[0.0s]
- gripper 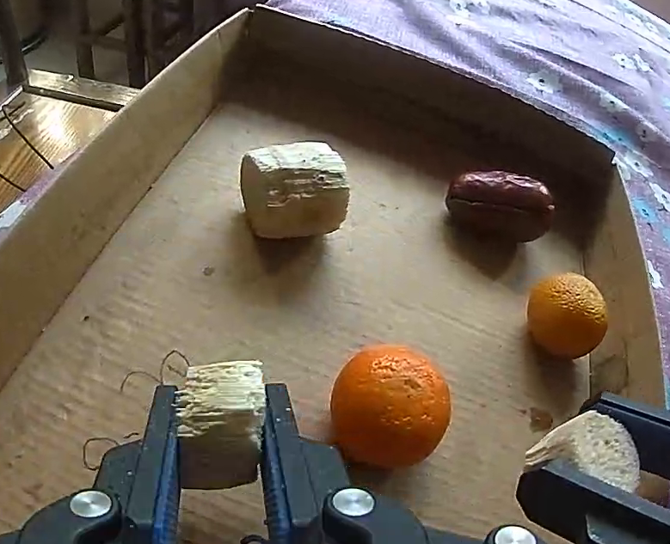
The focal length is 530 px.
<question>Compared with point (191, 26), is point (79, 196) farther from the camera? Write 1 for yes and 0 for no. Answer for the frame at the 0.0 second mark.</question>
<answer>0</answer>
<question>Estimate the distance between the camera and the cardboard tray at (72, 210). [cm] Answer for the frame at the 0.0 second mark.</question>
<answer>15.2 centimeters.</answer>
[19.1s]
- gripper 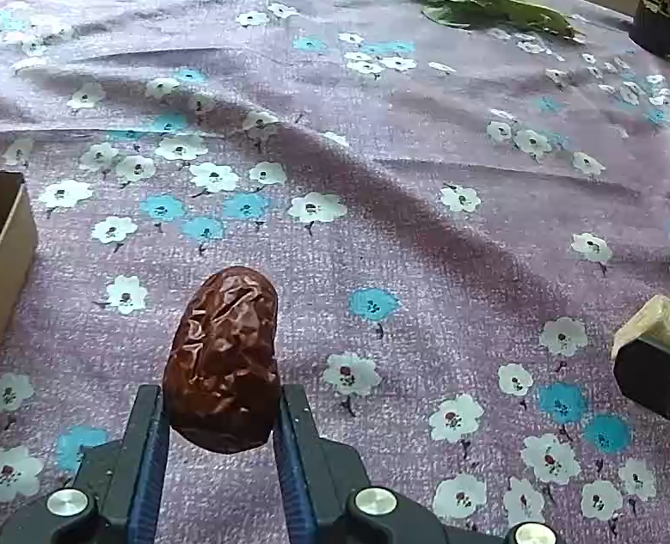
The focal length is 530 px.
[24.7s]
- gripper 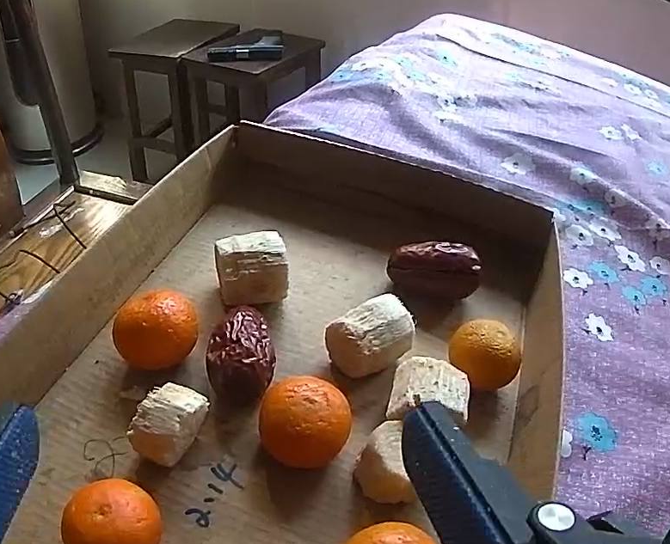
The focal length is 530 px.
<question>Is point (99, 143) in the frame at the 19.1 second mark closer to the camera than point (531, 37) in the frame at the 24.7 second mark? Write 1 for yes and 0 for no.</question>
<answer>1</answer>
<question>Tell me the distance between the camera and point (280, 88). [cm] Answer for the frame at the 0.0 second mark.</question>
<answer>25.4 centimeters.</answer>
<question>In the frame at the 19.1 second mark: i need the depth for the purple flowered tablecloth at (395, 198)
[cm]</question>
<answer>26.2 centimeters.</answer>
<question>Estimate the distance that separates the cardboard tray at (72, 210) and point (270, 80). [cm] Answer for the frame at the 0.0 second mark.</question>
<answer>13.8 centimeters.</answer>
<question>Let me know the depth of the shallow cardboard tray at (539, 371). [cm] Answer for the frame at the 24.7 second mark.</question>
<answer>22.7 centimeters.</answer>
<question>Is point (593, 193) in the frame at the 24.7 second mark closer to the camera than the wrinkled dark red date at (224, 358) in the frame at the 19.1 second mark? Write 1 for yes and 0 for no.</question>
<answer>0</answer>
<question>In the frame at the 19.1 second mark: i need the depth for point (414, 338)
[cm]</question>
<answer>21.8 centimeters.</answer>
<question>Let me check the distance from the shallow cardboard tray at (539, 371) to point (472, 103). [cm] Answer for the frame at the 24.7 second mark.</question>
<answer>34.2 centimeters.</answer>
